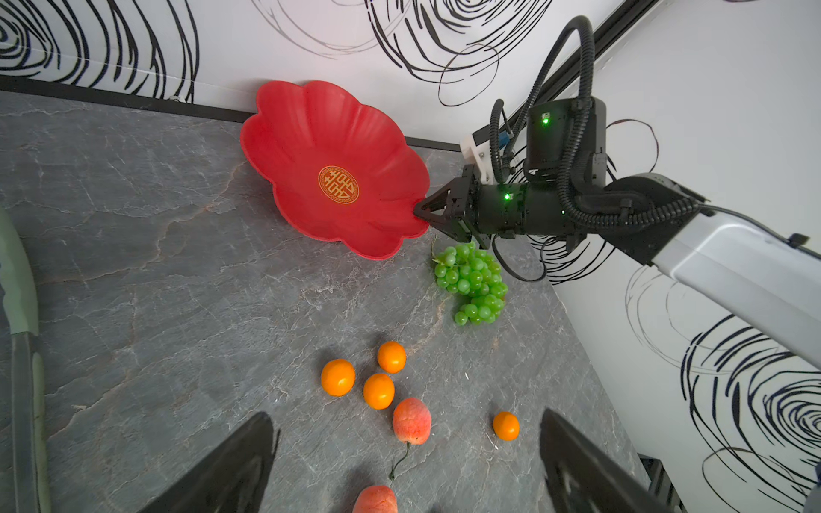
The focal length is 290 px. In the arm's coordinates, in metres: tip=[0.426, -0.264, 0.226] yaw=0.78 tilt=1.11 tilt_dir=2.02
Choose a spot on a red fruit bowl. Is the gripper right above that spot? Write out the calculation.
Red fruit bowl: at (329, 150)
Where the gripper would land: (269, 441)
Offset right in the image ≈ 0.003 m
Offset up in the image ≈ 0.344 m
Image right, in the arm's axes = (cos(yaw), sin(yaw)) = (cos(0.78), sin(0.78)) = (0.711, 0.703)
Image up, in the arm's axes = (-sin(yaw), cos(yaw)) = (-0.703, 0.711)
Move = offset right × image right + offset up × image up = 0.003 × (0.711, 0.703) + 0.344 × (-0.703, 0.711) = (-0.240, 0.247) m
New position = tip + move = (0.426, -0.264) + (-0.240, 0.247) = (0.186, -0.017) m
Distance to move = √((-0.240)² + 0.247²) = 0.344 m
Lined up (within 0.02 m)? 0.344 ≥ 0.02, so no
